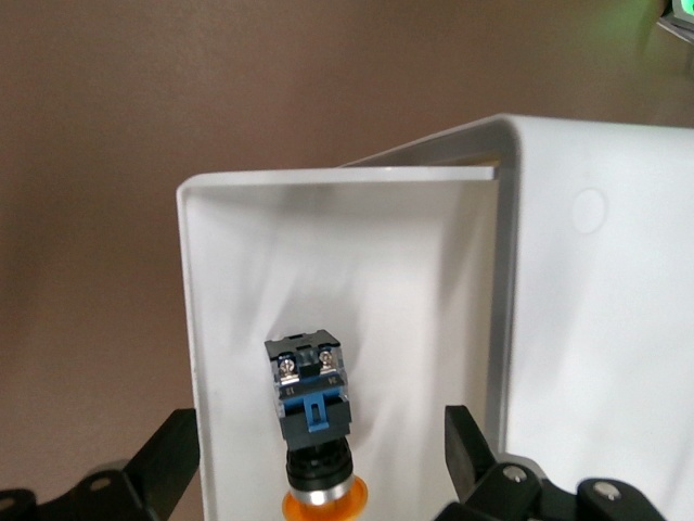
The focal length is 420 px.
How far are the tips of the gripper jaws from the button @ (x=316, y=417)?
0.3 in
